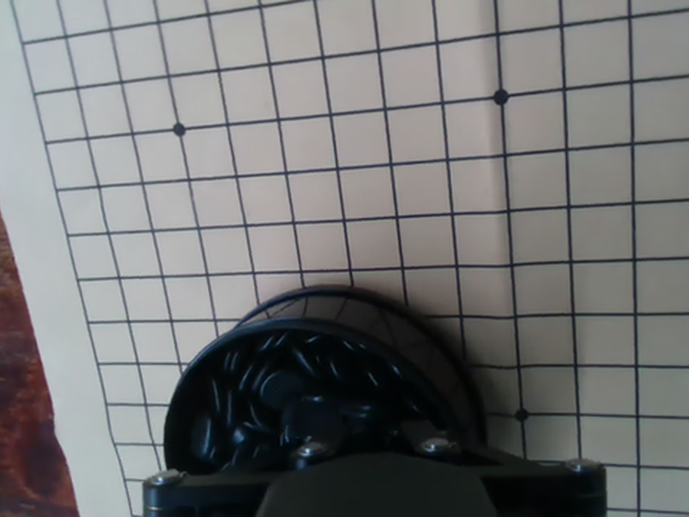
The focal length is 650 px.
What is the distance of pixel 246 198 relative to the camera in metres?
0.294

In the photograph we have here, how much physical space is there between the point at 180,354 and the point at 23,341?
92 millimetres

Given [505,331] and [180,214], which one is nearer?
[505,331]

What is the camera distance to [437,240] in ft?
0.892

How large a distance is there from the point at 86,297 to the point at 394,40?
0.199 meters

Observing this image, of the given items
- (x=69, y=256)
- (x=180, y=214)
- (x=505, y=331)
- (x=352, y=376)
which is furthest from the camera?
(x=69, y=256)

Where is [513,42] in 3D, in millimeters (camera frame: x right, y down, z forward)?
(64, -82, 242)

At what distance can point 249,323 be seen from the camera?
9.98 inches

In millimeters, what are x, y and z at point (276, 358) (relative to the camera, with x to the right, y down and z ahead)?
(-27, 39, 256)

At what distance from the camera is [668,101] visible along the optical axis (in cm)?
23.1

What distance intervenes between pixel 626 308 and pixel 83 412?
0.911ft

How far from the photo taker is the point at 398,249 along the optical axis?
0.912 ft

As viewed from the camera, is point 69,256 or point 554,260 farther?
point 69,256

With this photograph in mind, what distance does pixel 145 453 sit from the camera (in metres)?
0.351

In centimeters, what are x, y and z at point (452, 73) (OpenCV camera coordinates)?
(4.2, -7.2, 25.2)

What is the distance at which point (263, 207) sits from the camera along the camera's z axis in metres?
0.292

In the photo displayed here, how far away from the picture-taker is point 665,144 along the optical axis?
235 millimetres

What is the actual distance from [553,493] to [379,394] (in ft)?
0.418

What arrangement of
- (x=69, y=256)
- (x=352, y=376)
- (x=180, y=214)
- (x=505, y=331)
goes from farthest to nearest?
(x=69, y=256), (x=180, y=214), (x=505, y=331), (x=352, y=376)

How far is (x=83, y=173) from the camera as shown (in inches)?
12.42

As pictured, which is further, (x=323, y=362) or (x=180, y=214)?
(x=180, y=214)

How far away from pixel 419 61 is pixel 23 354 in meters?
0.259

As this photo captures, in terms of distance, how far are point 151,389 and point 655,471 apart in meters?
0.241
